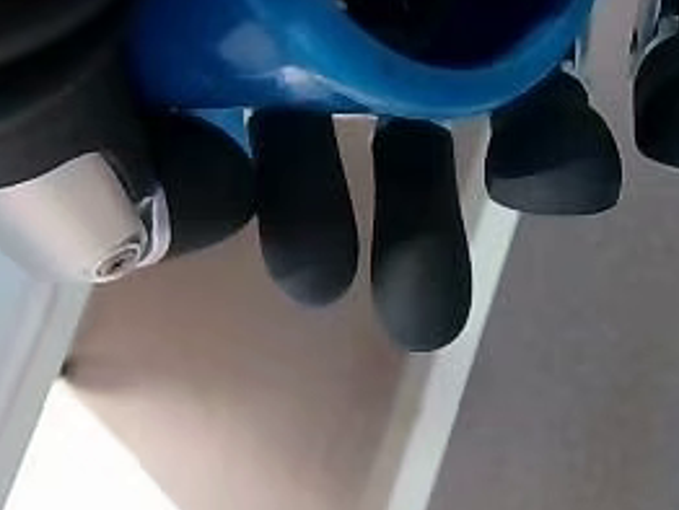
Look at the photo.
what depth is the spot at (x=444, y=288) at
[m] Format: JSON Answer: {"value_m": 0.121}
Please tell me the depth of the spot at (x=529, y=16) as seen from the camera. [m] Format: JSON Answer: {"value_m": 0.075}
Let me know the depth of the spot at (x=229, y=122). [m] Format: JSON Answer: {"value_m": 0.117}
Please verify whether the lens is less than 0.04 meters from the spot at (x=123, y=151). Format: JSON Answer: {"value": false}
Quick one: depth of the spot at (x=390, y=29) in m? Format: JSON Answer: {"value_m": 0.080}
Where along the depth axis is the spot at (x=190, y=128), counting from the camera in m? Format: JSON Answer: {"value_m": 0.108}
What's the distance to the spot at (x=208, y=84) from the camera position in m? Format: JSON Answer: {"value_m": 0.082}
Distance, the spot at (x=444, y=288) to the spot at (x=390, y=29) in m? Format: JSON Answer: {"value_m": 0.050}
